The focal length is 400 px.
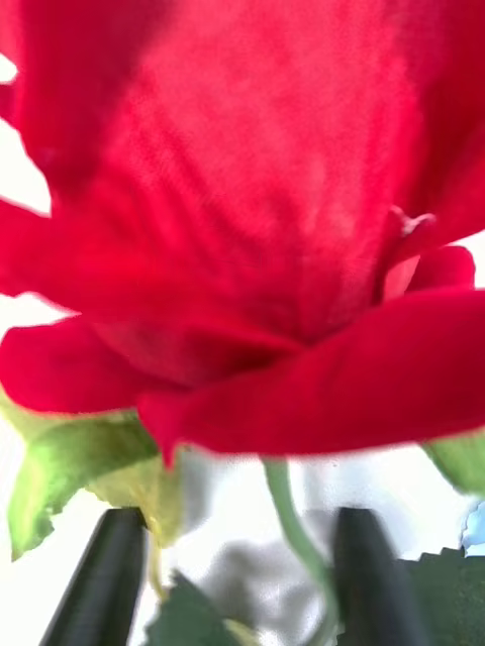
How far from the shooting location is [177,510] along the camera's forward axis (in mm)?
102
